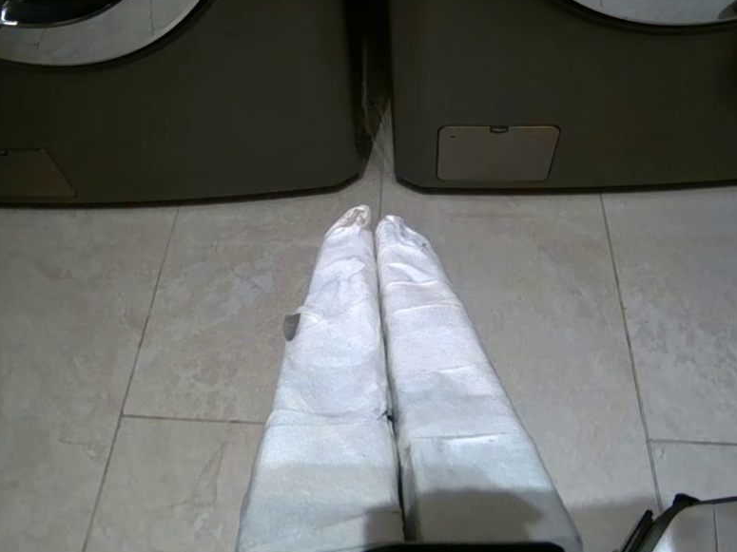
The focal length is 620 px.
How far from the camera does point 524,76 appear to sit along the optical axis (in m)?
0.79

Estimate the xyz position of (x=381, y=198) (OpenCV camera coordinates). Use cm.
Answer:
(1.9, -12.7, 99.9)

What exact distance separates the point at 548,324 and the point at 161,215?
0.63 meters

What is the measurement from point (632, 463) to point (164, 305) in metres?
0.67

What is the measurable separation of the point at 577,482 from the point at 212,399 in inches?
18.54

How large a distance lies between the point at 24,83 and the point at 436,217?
2.019 feet

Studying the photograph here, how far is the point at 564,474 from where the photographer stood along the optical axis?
754 millimetres

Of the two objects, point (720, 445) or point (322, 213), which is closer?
point (720, 445)

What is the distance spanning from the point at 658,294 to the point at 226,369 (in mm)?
604

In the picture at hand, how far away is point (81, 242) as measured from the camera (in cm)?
99.5

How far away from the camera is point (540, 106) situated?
0.83m

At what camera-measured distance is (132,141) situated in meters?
0.89

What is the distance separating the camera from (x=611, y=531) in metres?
0.71

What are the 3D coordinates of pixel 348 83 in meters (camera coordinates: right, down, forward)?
(-0.029, -0.266, 0.849)

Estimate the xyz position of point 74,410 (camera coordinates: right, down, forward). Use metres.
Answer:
(-0.411, 0.188, 0.832)

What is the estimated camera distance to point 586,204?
0.97 metres

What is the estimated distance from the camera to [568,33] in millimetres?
737

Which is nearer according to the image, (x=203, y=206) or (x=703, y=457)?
(x=703, y=457)

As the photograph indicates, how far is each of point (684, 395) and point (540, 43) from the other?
1.531ft

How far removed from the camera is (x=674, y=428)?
0.78 m
